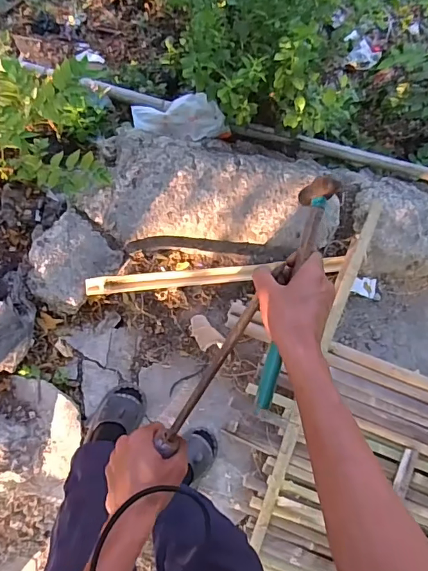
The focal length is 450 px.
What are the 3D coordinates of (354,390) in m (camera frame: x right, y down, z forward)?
(0.462, 0.346, 1.504)

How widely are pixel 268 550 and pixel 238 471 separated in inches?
9.80

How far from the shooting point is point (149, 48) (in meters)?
2.146

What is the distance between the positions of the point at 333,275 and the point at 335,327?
207mm

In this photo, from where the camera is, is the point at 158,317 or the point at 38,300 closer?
the point at 38,300

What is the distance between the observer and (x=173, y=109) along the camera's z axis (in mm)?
1766

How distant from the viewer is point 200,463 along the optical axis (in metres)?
1.346

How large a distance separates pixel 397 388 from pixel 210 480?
2.252 ft

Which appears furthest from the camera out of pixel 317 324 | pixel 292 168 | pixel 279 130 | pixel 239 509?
pixel 279 130

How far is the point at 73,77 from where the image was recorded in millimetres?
1269

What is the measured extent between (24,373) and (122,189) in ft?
2.094

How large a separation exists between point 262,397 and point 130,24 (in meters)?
2.231

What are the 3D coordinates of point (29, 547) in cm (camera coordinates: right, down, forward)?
(-56.8, 80.5, 134.4)

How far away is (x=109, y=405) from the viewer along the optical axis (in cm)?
134.3

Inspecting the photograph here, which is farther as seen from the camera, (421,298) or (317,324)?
(421,298)

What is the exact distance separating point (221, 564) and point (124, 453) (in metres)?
0.424

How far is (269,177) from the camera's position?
153.4cm

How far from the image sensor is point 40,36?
6.989 ft

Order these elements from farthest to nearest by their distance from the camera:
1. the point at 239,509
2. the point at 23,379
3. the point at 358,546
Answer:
the point at 239,509
the point at 23,379
the point at 358,546

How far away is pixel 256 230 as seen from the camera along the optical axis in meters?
1.525

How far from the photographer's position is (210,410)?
147.0 cm

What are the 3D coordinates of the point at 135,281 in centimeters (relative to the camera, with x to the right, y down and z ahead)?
(-25.6, -1.4, 145.4)
